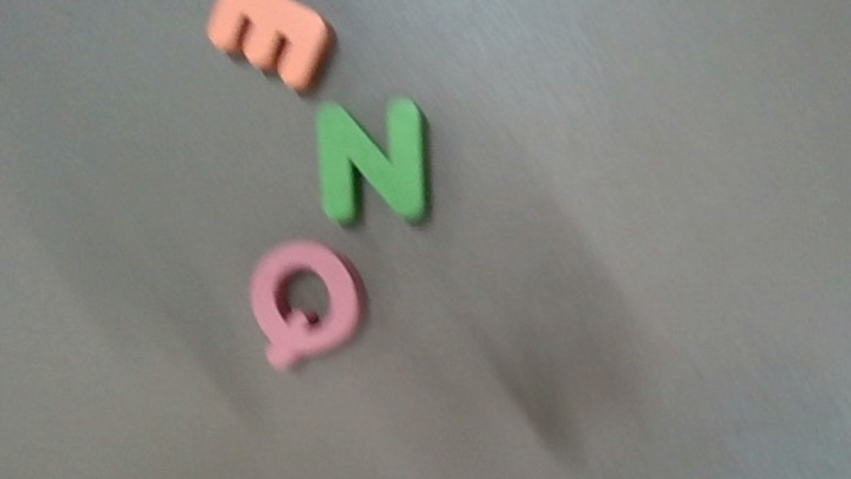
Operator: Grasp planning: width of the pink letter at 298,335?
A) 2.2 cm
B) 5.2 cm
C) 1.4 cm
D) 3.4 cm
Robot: D
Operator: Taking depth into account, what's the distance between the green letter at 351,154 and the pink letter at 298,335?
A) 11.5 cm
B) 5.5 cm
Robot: B
